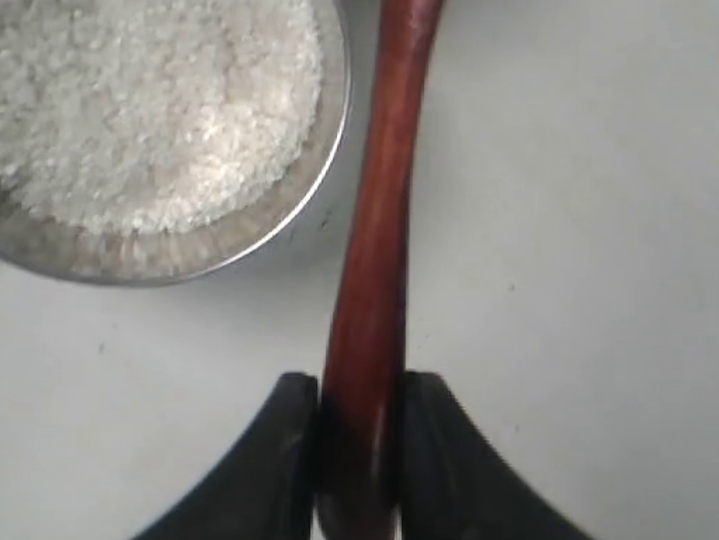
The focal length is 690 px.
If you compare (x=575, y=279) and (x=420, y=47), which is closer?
(x=420, y=47)

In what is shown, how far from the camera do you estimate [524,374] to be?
13.15 inches

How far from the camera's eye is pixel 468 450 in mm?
91

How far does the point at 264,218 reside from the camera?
0.774 feet

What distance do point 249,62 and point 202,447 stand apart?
0.169 meters

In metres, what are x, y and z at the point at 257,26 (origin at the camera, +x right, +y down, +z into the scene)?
(-0.034, -0.081, 0.228)

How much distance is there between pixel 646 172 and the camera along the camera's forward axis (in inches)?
12.59

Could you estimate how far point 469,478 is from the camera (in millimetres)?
84

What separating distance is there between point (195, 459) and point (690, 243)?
0.251m

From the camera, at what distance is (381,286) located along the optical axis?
0.103 m

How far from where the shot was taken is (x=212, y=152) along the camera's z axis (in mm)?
237

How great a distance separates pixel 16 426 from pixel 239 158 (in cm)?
15.0

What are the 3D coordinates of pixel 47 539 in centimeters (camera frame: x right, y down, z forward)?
(-13.3, 11.4, 30.5)

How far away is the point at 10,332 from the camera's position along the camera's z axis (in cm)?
27.7

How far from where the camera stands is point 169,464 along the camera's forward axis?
30.7 cm

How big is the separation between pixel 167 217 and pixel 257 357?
87mm

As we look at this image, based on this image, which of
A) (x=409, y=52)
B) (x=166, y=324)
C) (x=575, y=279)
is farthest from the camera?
(x=575, y=279)

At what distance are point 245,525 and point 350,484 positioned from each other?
0.124ft

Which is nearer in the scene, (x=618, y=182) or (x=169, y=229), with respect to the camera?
(x=169, y=229)

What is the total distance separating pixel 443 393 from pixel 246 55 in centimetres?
16.1

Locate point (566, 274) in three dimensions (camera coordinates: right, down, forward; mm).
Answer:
(97, 2, 325)

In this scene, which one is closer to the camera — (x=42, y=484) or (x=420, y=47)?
(x=420, y=47)

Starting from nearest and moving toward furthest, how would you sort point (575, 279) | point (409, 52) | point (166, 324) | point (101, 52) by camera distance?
point (409, 52) → point (101, 52) → point (166, 324) → point (575, 279)
